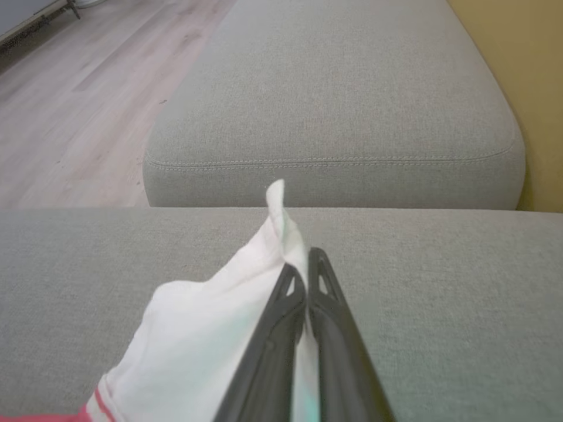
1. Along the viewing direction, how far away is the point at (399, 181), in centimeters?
35.9 cm
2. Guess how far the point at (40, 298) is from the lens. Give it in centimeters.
24.9 cm
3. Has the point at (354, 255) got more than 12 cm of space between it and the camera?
yes
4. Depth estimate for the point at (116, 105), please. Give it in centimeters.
130.1 cm
